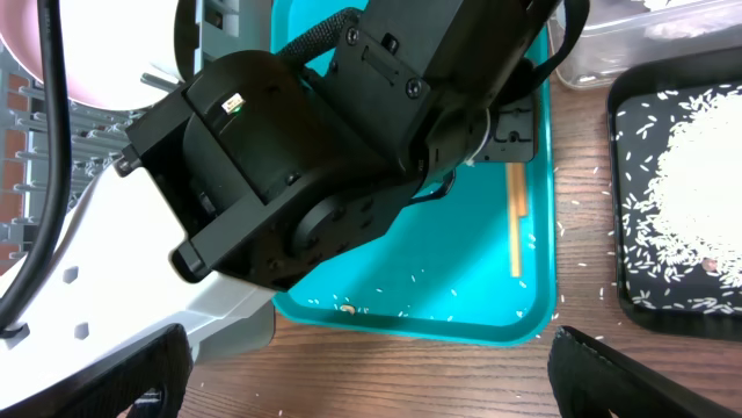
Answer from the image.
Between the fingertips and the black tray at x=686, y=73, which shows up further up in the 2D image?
The black tray at x=686, y=73
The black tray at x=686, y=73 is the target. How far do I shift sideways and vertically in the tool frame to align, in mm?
Right by 229 mm, then up by 47 mm
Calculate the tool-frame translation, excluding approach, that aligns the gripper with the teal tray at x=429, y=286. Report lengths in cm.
Right by 5.8 cm, then down by 14.8 cm
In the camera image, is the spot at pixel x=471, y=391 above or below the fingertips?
Below
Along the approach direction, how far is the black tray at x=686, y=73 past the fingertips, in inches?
Around 8.4 in
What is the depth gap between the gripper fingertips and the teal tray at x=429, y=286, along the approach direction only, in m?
Around 0.226 m
